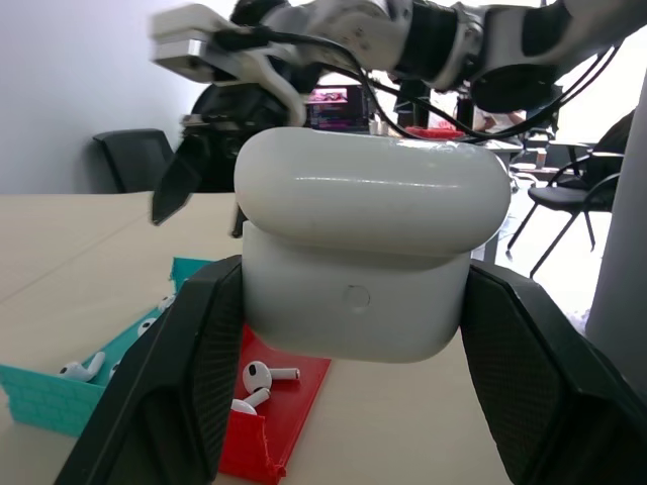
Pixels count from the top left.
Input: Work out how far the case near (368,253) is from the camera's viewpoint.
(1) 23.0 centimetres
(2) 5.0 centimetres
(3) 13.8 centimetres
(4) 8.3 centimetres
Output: 4
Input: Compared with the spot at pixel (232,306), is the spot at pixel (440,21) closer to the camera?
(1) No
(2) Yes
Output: 1
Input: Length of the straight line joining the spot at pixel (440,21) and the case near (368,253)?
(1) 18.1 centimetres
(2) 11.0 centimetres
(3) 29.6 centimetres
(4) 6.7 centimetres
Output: 3
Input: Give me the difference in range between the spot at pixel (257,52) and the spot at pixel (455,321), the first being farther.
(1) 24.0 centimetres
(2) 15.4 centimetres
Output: 2
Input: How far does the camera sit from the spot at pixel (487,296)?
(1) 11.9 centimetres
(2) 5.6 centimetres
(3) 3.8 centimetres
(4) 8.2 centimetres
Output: 4
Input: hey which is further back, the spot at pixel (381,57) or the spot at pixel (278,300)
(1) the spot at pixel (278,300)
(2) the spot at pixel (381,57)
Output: 2
